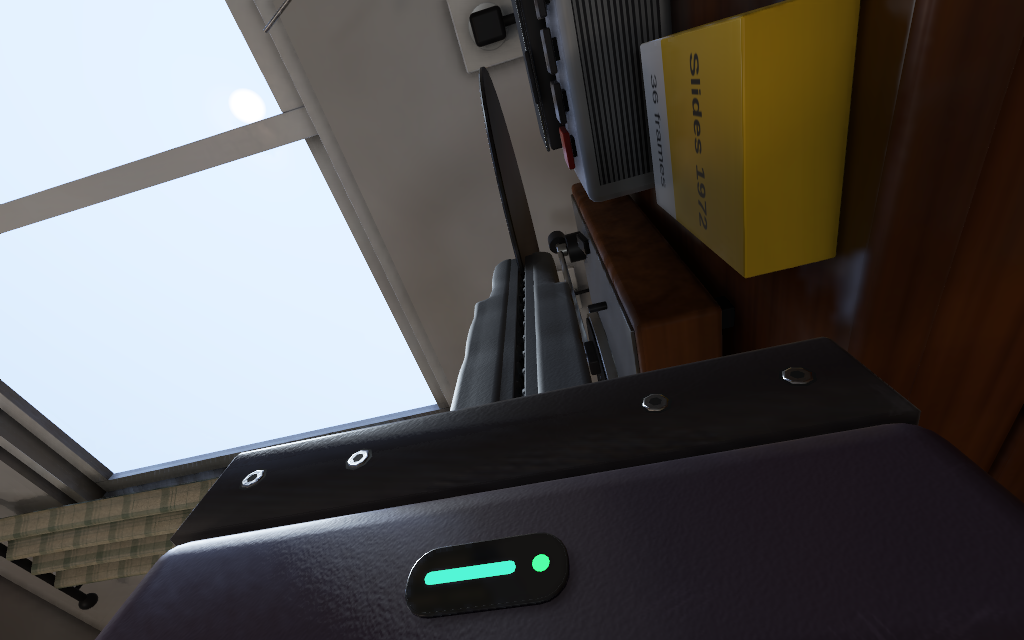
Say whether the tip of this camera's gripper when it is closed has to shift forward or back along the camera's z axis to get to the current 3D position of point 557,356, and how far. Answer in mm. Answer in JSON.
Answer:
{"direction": "back", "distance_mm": 80}

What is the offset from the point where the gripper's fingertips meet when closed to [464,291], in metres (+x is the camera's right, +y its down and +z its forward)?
(-0.091, -0.034, 0.576)

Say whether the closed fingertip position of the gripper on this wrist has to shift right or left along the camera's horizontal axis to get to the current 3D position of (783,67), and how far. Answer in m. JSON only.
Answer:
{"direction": "right", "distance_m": 0.079}

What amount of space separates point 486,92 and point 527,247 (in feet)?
0.228

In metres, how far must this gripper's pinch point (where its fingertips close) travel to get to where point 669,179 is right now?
0.114

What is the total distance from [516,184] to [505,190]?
0.264ft

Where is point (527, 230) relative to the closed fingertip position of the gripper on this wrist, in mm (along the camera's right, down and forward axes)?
(1, -34, 57)

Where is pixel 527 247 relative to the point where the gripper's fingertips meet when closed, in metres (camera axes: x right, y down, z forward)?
(0.000, -0.019, 0.026)

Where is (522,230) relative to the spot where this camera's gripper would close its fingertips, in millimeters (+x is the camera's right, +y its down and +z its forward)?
(-2, -26, 19)

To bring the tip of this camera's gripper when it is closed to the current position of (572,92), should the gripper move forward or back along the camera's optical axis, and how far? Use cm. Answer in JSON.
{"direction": "forward", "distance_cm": 10.8}

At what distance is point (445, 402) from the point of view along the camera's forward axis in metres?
0.985

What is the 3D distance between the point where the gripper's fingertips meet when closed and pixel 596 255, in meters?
0.232

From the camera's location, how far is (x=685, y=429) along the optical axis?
2.39 inches

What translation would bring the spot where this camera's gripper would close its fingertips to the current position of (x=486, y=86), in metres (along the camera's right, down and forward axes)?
(-0.019, -0.086, 0.005)

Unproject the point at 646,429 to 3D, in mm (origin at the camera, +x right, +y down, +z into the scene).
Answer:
(20, 16, 63)

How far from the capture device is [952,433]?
0.215 meters

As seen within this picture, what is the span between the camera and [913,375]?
0.588ft

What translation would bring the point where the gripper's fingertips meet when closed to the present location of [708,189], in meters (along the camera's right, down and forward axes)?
(0.078, -0.040, 0.002)

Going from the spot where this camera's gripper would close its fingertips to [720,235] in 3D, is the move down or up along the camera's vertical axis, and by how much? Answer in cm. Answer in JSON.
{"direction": "up", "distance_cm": 2.0}
